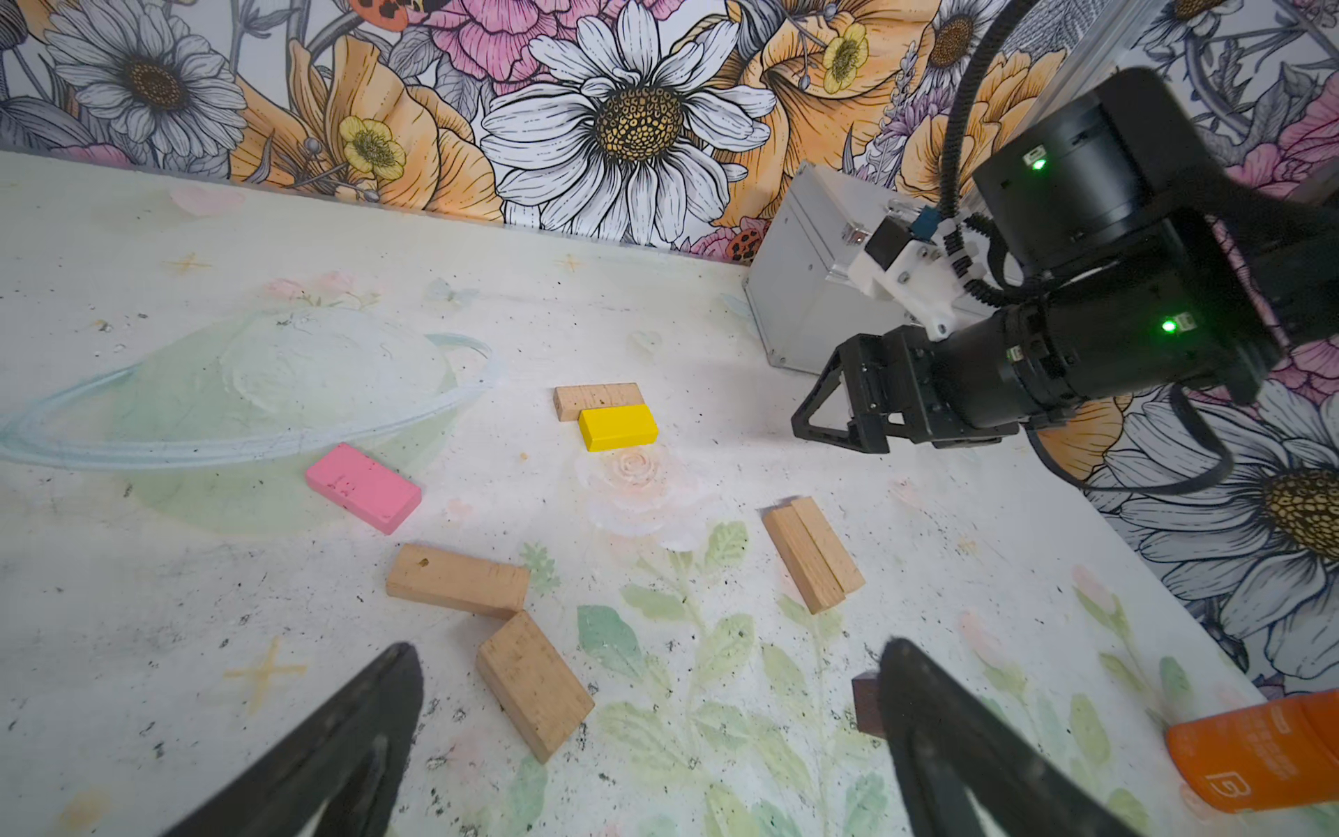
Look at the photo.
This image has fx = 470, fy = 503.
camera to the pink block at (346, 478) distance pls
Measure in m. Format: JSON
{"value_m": 0.290}
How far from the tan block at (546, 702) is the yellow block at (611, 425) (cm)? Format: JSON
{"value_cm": 19.5}
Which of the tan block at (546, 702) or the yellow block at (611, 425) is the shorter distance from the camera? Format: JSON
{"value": "tan block"}
